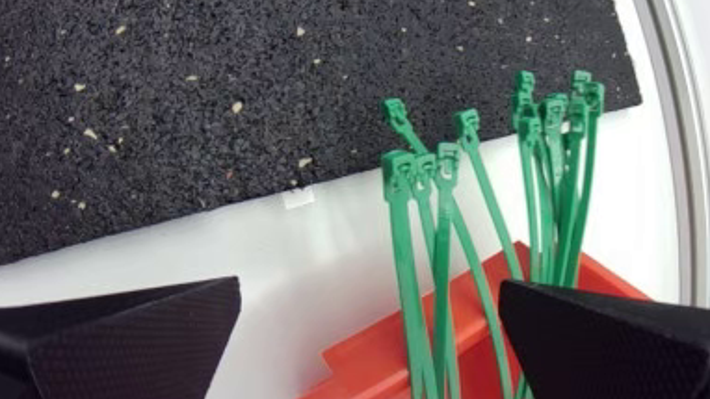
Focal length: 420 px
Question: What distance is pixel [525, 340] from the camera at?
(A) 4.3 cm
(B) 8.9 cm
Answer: (B)

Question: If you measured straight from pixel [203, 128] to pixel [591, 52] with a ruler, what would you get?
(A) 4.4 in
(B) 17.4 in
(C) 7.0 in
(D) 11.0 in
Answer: (D)

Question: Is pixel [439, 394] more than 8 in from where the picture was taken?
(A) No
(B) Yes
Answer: (A)

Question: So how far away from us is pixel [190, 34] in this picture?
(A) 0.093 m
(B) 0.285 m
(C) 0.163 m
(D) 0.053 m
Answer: (C)

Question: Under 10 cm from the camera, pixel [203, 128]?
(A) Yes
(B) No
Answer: (B)

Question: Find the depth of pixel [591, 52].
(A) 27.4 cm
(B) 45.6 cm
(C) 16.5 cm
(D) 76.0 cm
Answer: (A)

